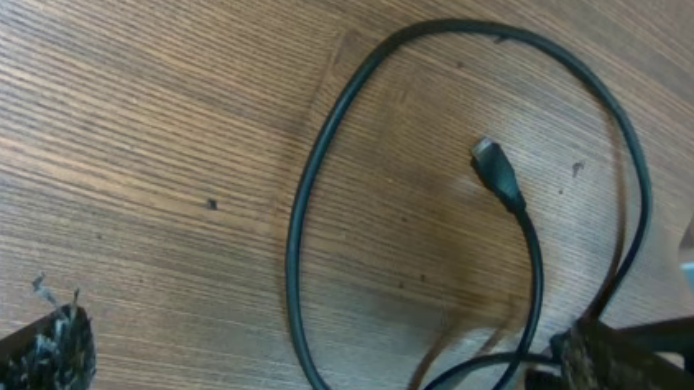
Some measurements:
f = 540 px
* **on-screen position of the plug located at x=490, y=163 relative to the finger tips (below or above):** above
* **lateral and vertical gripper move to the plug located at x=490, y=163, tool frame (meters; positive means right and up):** 0.075, -0.046
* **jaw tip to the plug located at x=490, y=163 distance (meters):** 0.181
